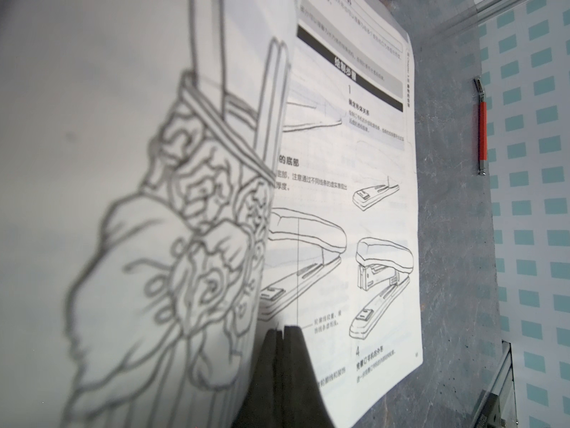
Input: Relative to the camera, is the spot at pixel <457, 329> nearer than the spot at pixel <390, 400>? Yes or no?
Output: no
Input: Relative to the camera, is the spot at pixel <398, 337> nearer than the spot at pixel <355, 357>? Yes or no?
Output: no
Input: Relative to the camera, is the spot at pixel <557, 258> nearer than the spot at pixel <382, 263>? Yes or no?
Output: no
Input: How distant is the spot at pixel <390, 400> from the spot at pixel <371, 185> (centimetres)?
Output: roughly 15cm
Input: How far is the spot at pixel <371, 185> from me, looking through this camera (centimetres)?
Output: roughly 16cm
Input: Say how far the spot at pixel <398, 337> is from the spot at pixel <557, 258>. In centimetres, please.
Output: roughly 54cm
